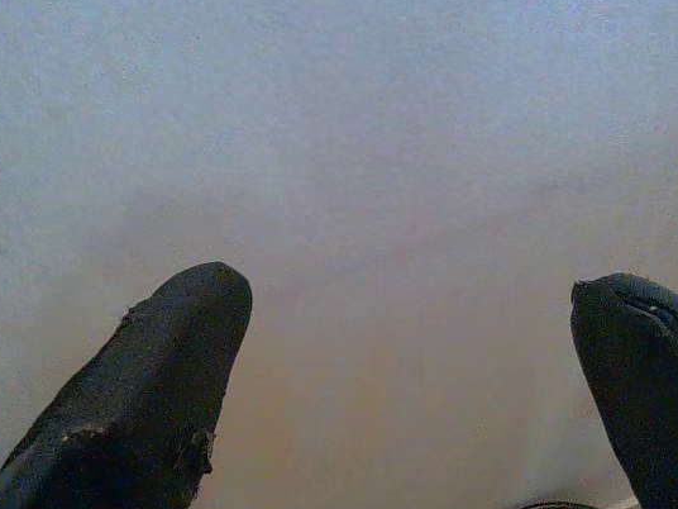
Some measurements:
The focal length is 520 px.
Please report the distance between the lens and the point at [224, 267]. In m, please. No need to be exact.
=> ~0.10 meters.
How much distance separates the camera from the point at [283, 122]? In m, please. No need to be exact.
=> ~0.21 meters.
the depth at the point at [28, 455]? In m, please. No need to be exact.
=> ~0.06 meters.
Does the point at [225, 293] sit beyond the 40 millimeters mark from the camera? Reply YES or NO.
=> YES.
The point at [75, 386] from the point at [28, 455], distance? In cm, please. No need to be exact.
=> ~1 centimeter.
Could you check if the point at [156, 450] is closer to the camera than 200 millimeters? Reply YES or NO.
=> YES.
